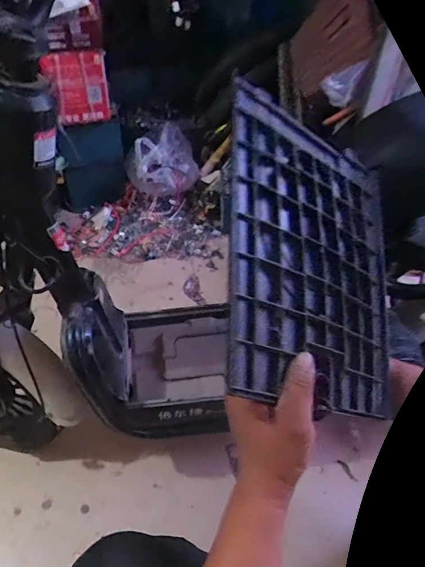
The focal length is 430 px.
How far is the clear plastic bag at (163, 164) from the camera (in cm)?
155.0
